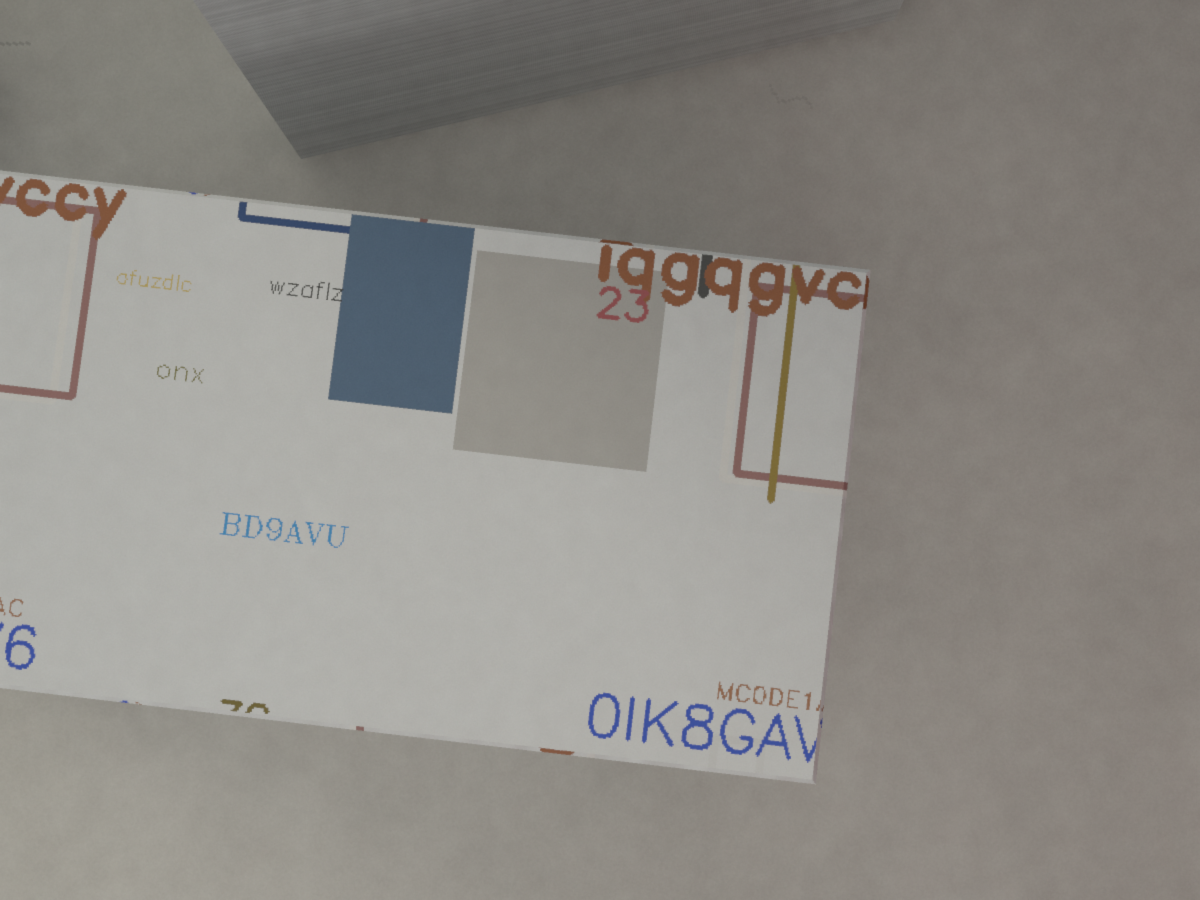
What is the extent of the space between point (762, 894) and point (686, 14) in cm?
19.4

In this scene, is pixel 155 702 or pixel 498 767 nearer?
pixel 155 702

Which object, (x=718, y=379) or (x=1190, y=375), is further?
(x=1190, y=375)

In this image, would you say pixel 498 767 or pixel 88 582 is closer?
pixel 88 582

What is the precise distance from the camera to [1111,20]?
0.466 m

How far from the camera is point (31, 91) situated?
1.529 ft

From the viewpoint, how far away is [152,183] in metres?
0.464

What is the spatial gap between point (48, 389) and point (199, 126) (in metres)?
0.116

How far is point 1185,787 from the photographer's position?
451mm

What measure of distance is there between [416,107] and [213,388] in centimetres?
10.2

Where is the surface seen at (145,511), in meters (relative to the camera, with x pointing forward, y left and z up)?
(0.366, 0.083, -0.011)

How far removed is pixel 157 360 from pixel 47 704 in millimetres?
122

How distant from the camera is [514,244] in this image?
0.370 metres

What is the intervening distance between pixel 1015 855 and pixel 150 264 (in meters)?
0.231

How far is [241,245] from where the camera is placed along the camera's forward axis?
0.370 meters

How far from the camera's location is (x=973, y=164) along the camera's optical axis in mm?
463

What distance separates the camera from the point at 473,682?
36.3cm

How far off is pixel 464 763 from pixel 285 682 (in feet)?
0.320

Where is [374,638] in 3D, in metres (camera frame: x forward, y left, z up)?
(0.364, 0.041, -0.034)

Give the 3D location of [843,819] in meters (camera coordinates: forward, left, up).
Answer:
(0.451, -0.055, -0.083)

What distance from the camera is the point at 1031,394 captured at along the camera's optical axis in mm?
459
